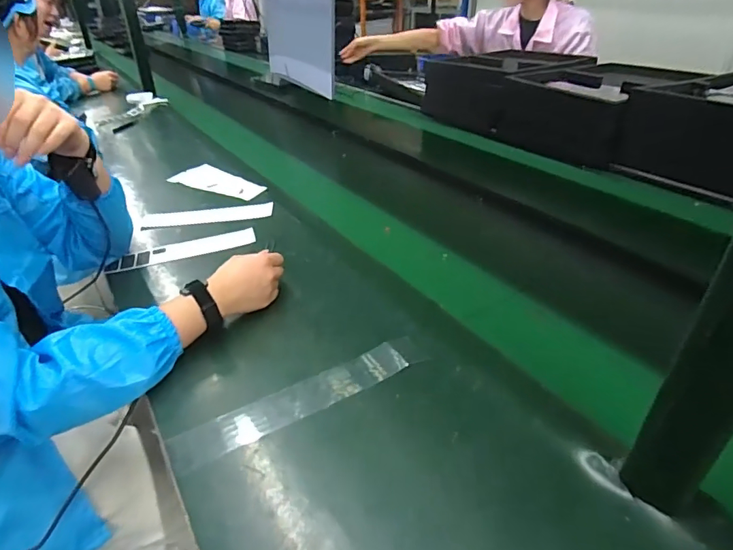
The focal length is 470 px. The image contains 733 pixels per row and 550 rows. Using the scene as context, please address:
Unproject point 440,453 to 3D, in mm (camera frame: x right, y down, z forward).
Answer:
(73, 181, 487)

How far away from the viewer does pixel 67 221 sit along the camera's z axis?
0.720 meters

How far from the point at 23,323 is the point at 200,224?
35.7 cm

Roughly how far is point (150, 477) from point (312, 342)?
318 mm

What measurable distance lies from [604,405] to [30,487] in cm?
73.4

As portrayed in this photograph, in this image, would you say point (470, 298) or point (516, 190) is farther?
point (516, 190)

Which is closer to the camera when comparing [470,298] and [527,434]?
[527,434]

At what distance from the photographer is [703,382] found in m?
0.354

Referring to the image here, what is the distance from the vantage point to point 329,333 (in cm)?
64.1

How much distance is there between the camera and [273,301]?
2.249 feet

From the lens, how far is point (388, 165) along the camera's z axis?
1141mm

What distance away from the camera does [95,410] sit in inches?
20.13

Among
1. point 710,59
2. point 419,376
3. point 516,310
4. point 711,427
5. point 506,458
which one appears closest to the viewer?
point 711,427

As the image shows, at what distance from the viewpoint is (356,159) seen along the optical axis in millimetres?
1197

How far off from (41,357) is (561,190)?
132.0cm

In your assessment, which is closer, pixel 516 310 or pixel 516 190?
pixel 516 310

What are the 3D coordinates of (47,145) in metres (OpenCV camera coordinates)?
(-0.384, -0.156, 0.532)

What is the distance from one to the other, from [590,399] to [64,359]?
0.595 metres

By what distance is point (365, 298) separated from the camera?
2.269 ft

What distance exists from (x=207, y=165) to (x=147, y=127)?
0.552 meters

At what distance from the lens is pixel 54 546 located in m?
0.587

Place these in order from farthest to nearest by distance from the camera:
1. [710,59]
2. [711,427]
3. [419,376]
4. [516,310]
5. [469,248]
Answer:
[710,59], [469,248], [516,310], [419,376], [711,427]

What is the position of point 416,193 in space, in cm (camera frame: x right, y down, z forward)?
(10.8, -17.9, 105.4)
